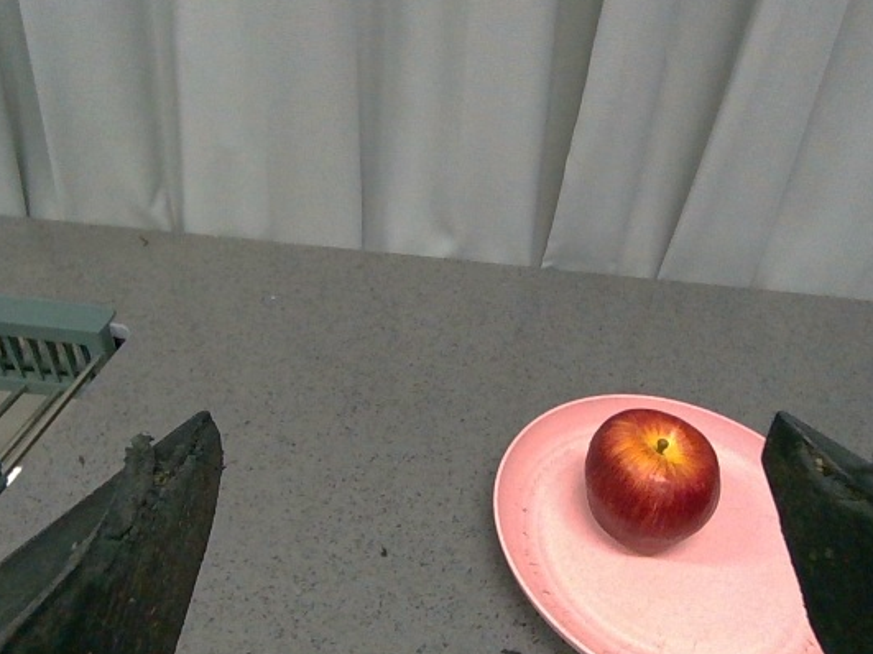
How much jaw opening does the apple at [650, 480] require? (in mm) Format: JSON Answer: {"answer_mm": 76}
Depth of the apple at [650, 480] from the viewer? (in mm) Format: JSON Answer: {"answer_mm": 373}
